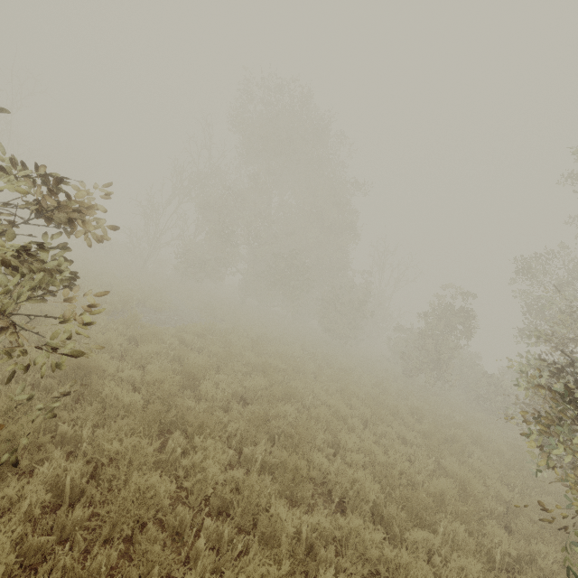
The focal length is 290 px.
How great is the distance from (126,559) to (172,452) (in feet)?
4.98

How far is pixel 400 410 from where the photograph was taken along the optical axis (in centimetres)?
1004

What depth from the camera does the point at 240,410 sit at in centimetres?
656

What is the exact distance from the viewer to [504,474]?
8.07 meters

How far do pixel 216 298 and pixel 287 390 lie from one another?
1619 centimetres

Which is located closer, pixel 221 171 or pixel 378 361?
pixel 378 361

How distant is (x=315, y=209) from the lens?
24.7m

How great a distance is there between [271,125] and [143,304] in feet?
57.0

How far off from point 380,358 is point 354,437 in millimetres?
18398

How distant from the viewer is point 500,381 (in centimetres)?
1655

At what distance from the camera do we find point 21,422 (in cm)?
323

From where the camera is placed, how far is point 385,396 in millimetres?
10898

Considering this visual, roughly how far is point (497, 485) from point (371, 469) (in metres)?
3.55

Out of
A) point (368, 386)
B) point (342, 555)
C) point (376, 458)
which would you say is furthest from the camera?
point (368, 386)

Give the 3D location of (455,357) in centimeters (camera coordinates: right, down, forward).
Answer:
(947, 387, 1642)

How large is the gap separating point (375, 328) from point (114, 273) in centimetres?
2470

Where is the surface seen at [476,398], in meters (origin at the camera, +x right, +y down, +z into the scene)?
(10.67, 6.25, 16.45)

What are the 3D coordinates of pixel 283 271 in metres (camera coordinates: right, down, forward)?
(-0.44, -1.31, 21.42)

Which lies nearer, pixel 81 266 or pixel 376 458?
pixel 376 458

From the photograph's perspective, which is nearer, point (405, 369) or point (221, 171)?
point (405, 369)

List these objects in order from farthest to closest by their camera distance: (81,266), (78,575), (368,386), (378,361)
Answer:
(378,361), (81,266), (368,386), (78,575)

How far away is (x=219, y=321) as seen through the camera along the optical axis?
56.3 ft

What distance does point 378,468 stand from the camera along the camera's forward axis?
5918 millimetres
